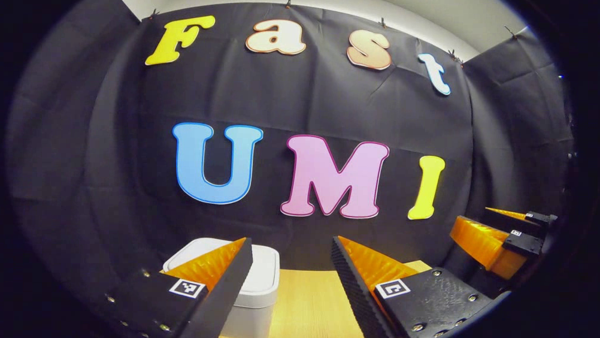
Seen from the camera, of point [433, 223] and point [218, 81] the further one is point [433, 223].
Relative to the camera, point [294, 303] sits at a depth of 0.50 m.
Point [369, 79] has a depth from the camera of 0.63 m.
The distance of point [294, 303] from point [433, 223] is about 0.69 m.
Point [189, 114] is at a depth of 0.56 m.
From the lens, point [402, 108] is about 0.62 m away.
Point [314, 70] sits 0.59 m from the camera.
